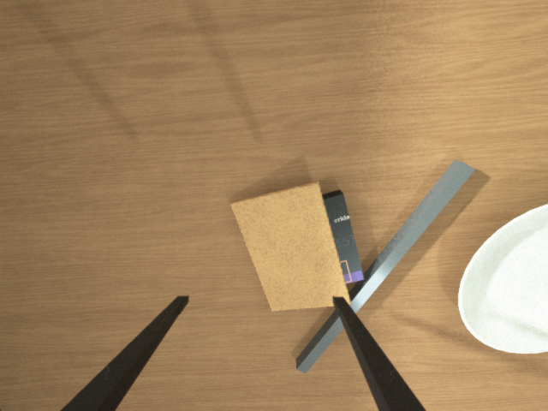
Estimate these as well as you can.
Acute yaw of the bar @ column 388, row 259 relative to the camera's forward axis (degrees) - 27°
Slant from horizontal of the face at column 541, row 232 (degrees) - 2°
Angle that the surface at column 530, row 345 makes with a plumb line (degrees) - 53°
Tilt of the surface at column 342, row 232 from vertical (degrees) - 90°
